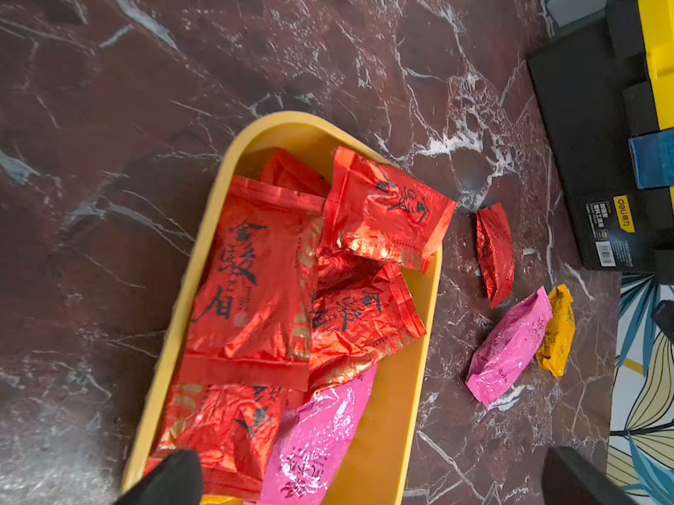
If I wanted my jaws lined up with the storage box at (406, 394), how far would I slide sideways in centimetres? right: 2.5
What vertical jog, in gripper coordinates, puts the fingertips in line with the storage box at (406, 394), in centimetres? down: 10.6
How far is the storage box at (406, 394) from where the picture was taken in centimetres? 25.3
